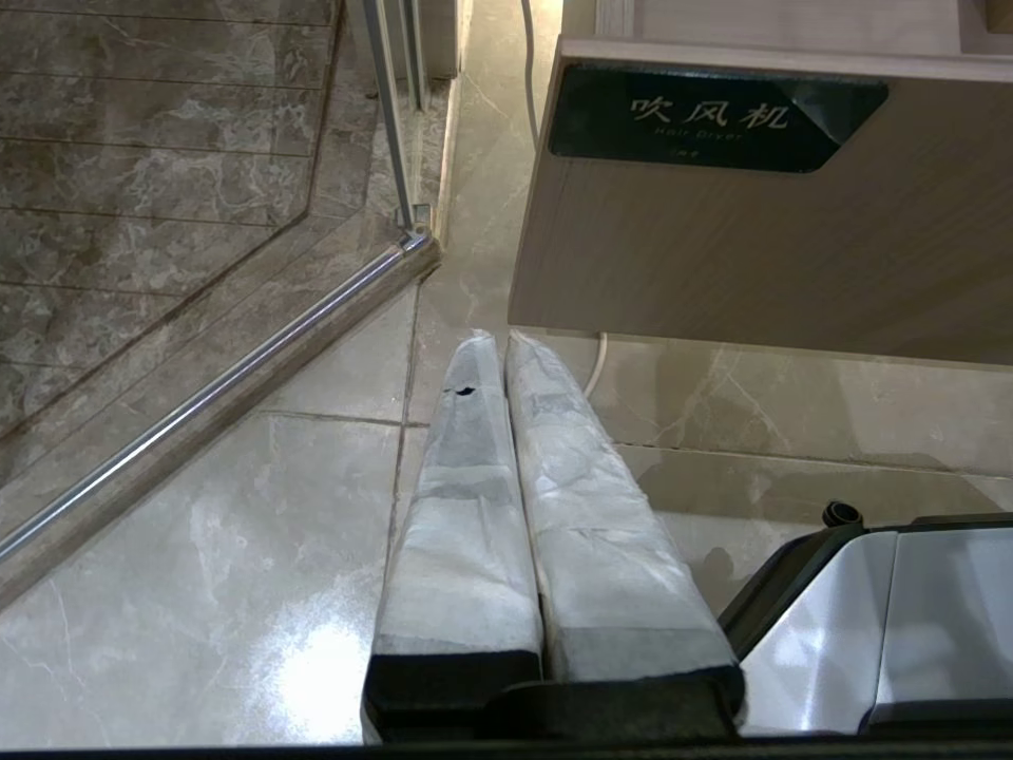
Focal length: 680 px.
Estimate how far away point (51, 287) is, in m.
0.66
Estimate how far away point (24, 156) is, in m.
0.70
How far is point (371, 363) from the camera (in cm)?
65.6
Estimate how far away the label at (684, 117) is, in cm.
22.2
